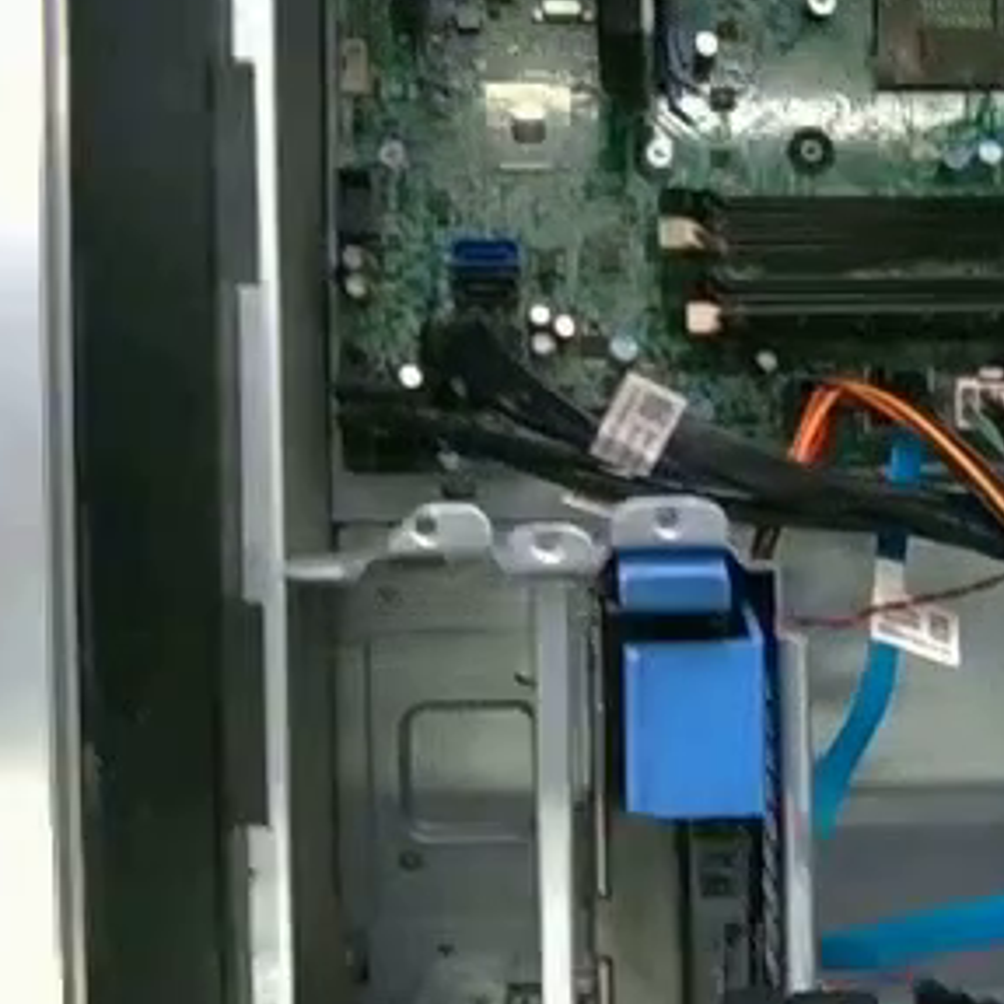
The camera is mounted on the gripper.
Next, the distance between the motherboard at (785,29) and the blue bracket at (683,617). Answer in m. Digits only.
0.200
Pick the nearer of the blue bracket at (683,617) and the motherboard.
blue bracket
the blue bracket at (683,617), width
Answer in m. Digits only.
0.023
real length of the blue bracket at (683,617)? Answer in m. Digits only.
0.040
